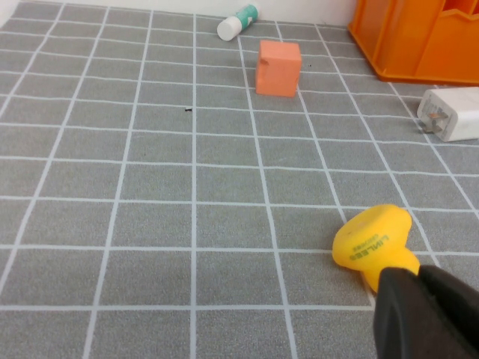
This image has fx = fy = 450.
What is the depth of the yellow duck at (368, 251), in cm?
23.7
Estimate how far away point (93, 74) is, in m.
0.413
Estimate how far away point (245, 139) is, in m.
0.358
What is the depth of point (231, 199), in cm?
30.0
